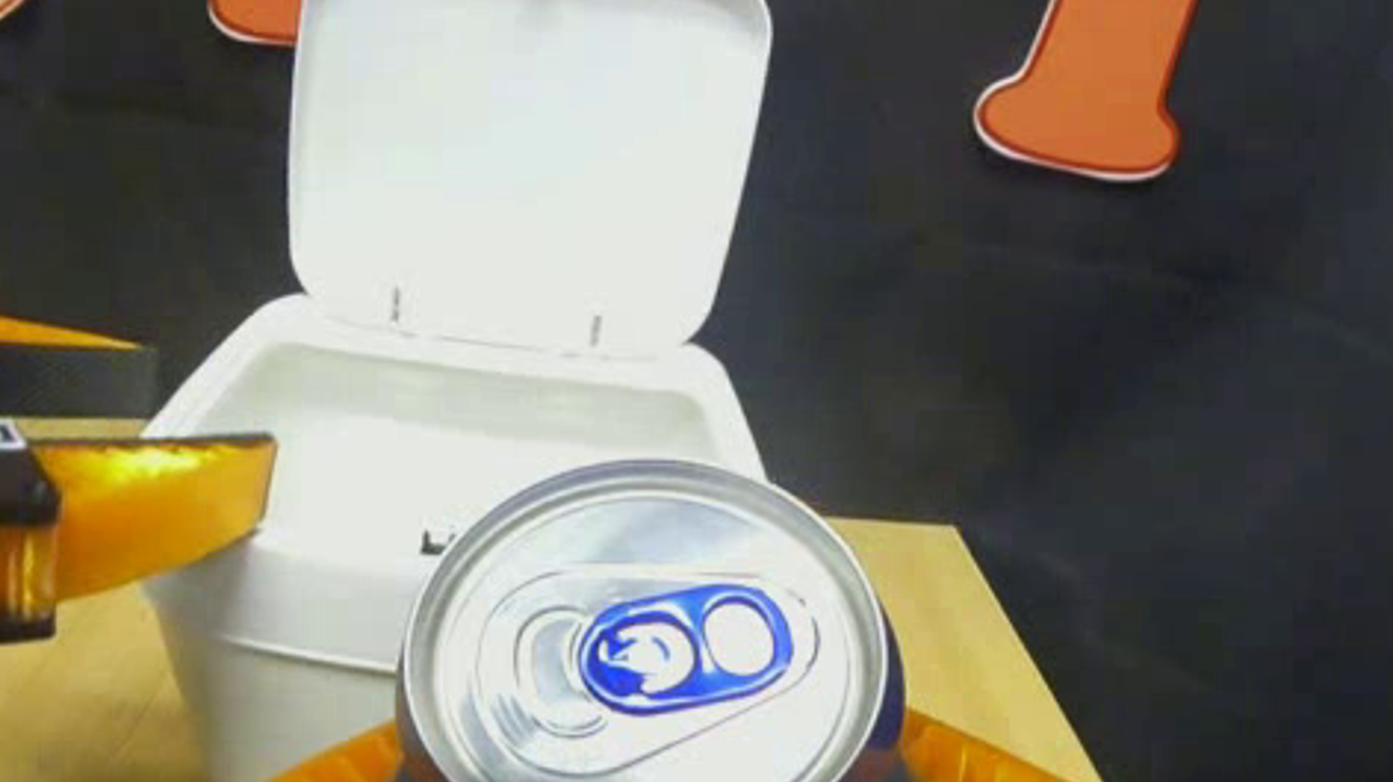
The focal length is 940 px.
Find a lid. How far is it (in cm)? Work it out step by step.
Position in the image: (532, 60)
Opposite edges: (292, 109), (743, 162)
Apparent span = √((743 - 292)² + (162 - 109)²) = 454 px
Physical span ≈ 18.5 cm
Distance = focal length × physical span / apparent span = 940 × 18.5 / 454 = 38.3 cm
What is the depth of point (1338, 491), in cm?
53.4
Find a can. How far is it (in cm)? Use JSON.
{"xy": [650, 680], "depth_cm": 10.8}
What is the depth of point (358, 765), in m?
0.118
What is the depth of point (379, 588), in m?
0.210
